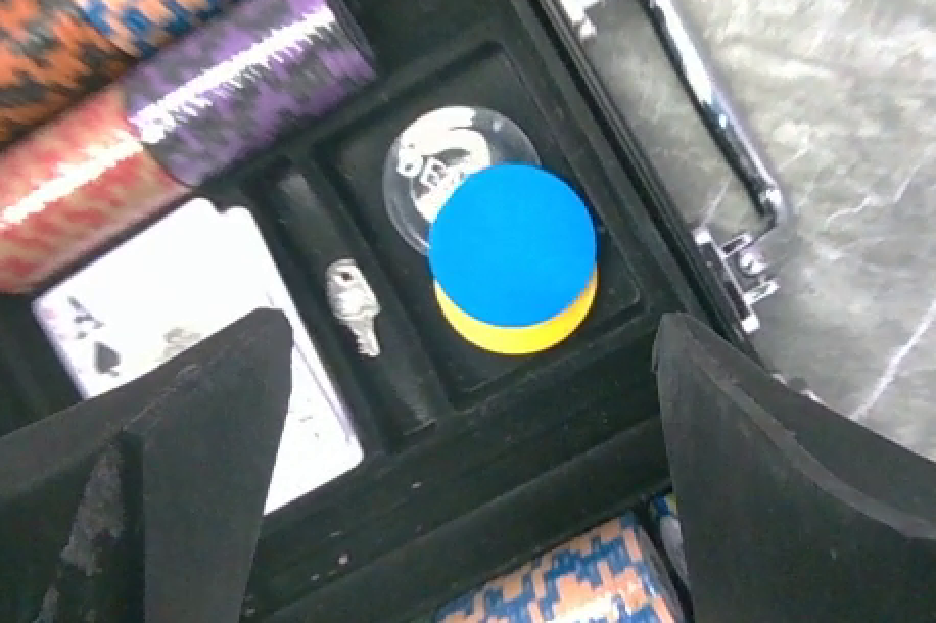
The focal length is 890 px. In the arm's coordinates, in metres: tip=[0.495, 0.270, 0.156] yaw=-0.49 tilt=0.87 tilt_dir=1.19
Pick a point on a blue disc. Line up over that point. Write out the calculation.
Blue disc: pixel (513, 227)
Where the gripper would land: (536, 278)
Offset right in the image ~ -0.007 m
Offset up in the image ~ 0.015 m
Image right, in the arm's axes = (cos(yaw), sin(yaw)) = (cos(-0.49), sin(-0.49)) = (0.882, -0.471)
Image up, in the arm's axes = (-sin(yaw), cos(yaw)) = (0.471, 0.882)
Move = offset right * image right + offset up * image up = -0.007 * (0.882, -0.471) + 0.015 * (0.471, 0.882) = (0.001, 0.017) m
New position = tip + move = (0.495, 0.270) + (0.001, 0.017) = (0.496, 0.287) m
Length of the move = sqrt(0.001**2 + 0.017**2) = 0.017 m
Lined up already (within 0.02 m)? 0.017 < 0.02, so yes
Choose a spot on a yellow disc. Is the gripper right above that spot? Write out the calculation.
Yellow disc: pixel (526, 340)
Where the gripper would land: (536, 278)
Offset right in the image ~ -0.004 m
Offset up in the image ~ -0.020 m
Image right, in the arm's axes = (cos(yaw), sin(yaw)) = (cos(-0.49), sin(-0.49)) = (0.882, -0.471)
Image up, in the arm's axes = (-sin(yaw), cos(yaw)) = (0.471, 0.882)
Move = offset right * image right + offset up * image up = -0.004 * (0.882, -0.471) + (-0.020) * (0.471, 0.882) = (-0.013, -0.016) m
New position = tip + move = (0.495, 0.270) + (-0.013, -0.016) = (0.482, 0.254) m
Length of the move = sqrt((-0.013)**2 + (-0.016)**2) = 0.021 m
Lined up (within 0.02 m)? 0.021 >= 0.02, so no
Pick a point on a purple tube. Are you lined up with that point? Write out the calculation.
Purple tube: pixel (272, 64)
Where the gripper would land: (536, 278)
Offset right in the image ~ -0.072 m
Offset up in the image ~ 0.061 m
Image right, in the arm's axes = (cos(yaw), sin(yaw)) = (cos(-0.49), sin(-0.49)) = (0.882, -0.471)
Image up, in the arm's axes = (-sin(yaw), cos(yaw)) = (0.471, 0.882)
Move = offset right * image right + offset up * image up = -0.072 * (0.882, -0.471) + 0.061 * (0.471, 0.882) = (-0.035, 0.088) m
New position = tip + move = (0.495, 0.270) + (-0.035, 0.088) = (0.460, 0.358) m
Length of the move = sqrt((-0.035)**2 + 0.088**2) = 0.095 m
Lined up (within 0.02 m)? 0.095 >= 0.02, so no
